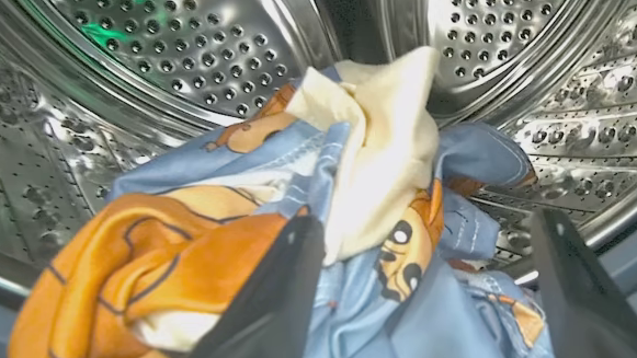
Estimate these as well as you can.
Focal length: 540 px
Prompt: What's the depth to the drum seen at (180, 2)?
Response: 43.0 centimeters

Prompt: If I'm looking through this camera, how far away is the spot at pixel (321, 183)?
Response: 15.5 centimeters

Prompt: The spot at pixel (90, 353) or the spot at pixel (617, 251): which one is farther away from the camera?
Response: The spot at pixel (617, 251)

Prompt: Is it the spot at pixel (410, 243) or the spot at pixel (37, 1) that's farther from the camera?
Response: The spot at pixel (37, 1)

Prompt: From this vantage point, how far off is the spot at pixel (534, 108)?
Response: 42.3 centimeters

